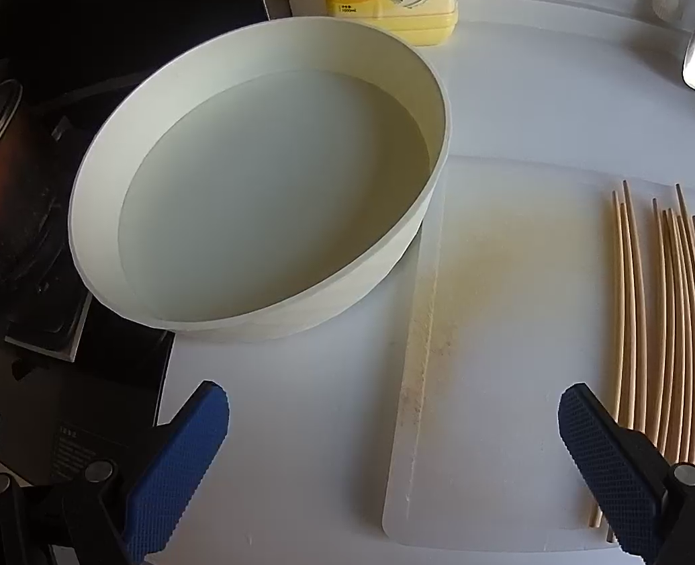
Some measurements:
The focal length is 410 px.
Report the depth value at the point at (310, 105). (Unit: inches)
~13.1 inches

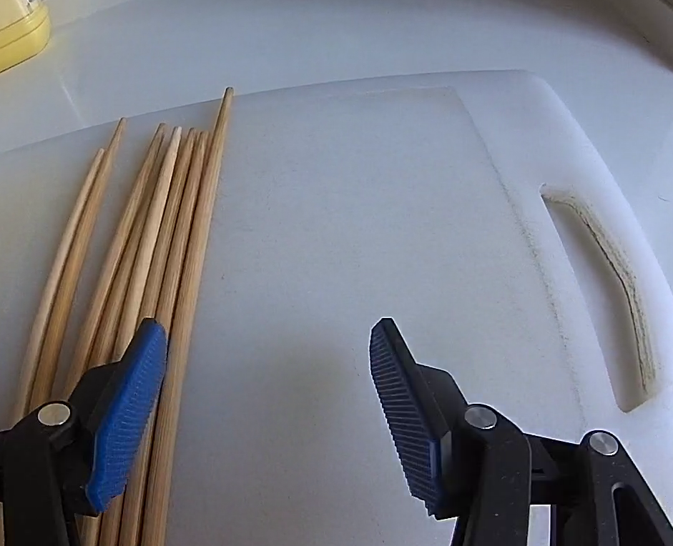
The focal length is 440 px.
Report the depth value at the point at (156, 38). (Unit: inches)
~11.4 inches

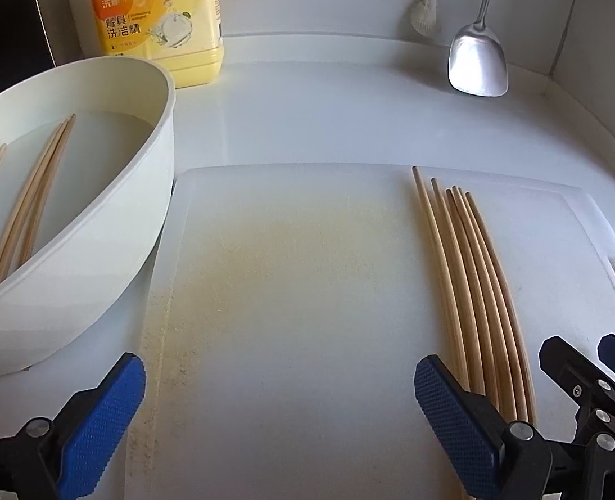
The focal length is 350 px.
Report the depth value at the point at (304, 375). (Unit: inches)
~5.9 inches

